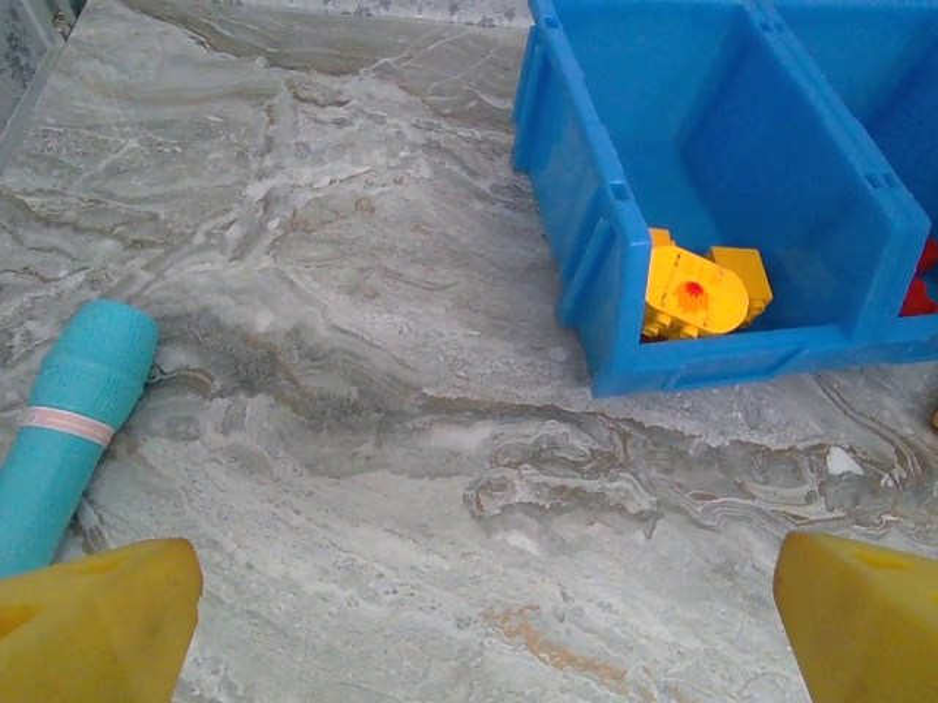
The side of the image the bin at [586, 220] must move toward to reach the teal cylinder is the left.
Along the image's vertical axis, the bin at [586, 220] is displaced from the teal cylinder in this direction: up.
